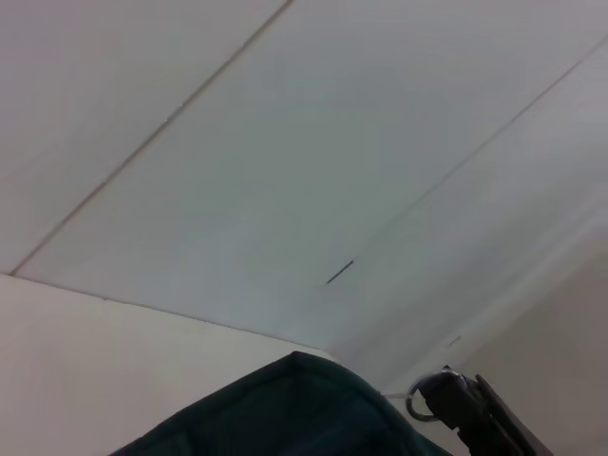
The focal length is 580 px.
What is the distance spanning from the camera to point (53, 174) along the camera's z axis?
1.195 feet

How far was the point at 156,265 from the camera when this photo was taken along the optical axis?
49.7cm

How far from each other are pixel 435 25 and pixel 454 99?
11.3cm

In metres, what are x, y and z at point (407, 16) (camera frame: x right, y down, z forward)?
(0.080, -0.157, 0.427)

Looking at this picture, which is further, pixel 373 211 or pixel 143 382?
pixel 373 211

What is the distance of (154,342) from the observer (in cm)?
50.9

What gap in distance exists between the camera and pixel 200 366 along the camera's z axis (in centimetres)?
54.9

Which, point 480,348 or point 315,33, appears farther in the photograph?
point 480,348

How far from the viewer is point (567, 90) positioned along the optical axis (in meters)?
0.665

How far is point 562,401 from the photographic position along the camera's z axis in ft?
4.910

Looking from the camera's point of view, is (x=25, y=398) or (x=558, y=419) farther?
(x=558, y=419)

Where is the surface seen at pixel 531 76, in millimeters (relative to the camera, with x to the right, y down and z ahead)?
(238, -157, 596)

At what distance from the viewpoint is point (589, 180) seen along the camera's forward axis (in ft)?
3.176

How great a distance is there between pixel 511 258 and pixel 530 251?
0.063 metres

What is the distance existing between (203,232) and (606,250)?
135.8 centimetres

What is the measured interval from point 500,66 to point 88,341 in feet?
1.426

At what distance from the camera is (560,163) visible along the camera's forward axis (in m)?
0.832
